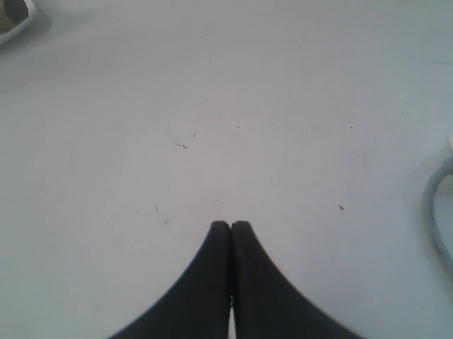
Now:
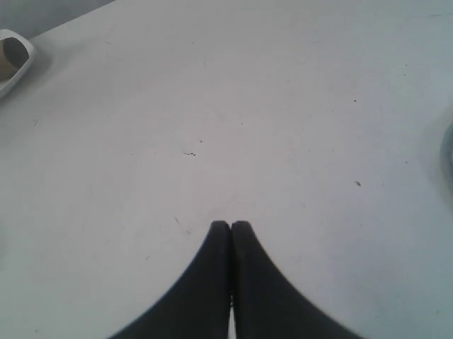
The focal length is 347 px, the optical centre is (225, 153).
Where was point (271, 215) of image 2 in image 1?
[253, 222]
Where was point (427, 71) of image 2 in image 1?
[422, 115]
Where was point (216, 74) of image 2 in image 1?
[220, 74]
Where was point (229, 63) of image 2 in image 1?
[235, 67]
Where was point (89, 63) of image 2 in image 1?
[91, 36]
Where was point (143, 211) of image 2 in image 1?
[123, 194]
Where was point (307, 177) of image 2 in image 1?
[294, 192]
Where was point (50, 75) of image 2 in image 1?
[47, 38]
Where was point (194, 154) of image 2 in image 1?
[185, 147]
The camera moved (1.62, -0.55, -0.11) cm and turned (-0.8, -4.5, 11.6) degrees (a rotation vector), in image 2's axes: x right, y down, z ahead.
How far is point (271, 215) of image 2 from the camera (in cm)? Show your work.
In image 1: (253, 222)
Lens distortion: small
Without the rotation = (253, 222) rotated by (0.8, 4.5, -11.6) degrees = (293, 208)
Disparity in x = 293 - 271 = 22 px
Pixels from centre = 293 - 225 = 68 px
Depth = (focal length * move right - pixels from centre * move ahead) / disparity = (347 * 1.62 - 68 * (-0.11)) / 22 = (562.14 - (-7.48)) / 22 = 569.62 / 22 = 25.9 cm
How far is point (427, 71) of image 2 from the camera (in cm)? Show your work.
In image 1: (422, 115)
Lens distortion: small
Without the rotation = (422, 115) rotated by (0.8, 4.5, -11.6) degrees = (447, 64)
Disparity in x = 447 - 427 = 20 px
Pixels from centre = 447 - 225 = 222 px
Depth = (focal length * move right - pixels from centre * move ahead) / disparity = (347 * 1.62 - 222 * (-0.11)) / 20 = (562.14 - (-24.42)) / 20 = 586.56 / 20 = 29.3 cm
